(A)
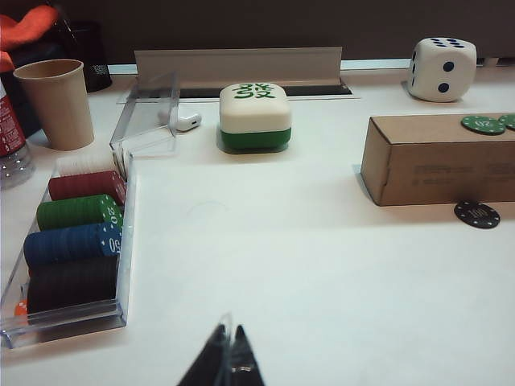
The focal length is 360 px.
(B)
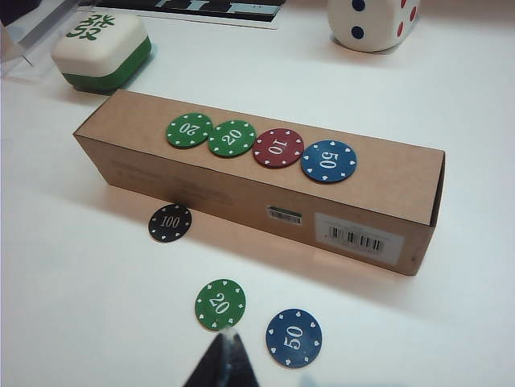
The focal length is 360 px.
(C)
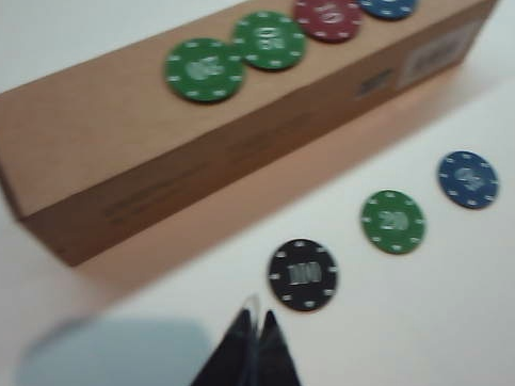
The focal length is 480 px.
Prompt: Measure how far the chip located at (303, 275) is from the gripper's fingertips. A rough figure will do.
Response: Approx. 7 inches.

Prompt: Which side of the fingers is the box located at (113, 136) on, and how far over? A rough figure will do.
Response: Left by 3 inches.

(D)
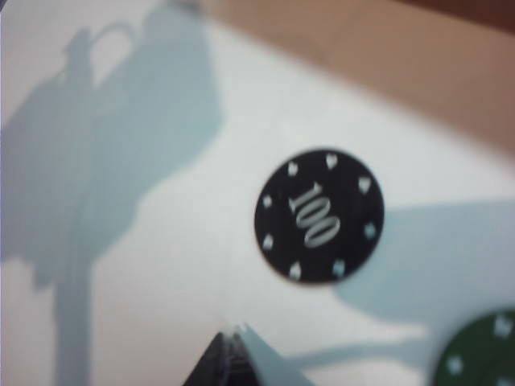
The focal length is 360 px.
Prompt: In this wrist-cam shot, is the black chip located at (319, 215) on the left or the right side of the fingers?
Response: Right.

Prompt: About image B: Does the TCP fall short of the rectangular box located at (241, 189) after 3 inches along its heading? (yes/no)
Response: Yes.

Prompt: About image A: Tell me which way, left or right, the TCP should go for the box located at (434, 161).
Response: Right.

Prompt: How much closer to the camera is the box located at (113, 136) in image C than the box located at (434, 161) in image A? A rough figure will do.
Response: 5 inches.

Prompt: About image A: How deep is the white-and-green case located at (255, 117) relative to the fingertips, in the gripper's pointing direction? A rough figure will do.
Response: Approx. 13 inches.

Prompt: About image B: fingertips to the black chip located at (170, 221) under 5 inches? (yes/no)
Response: No.

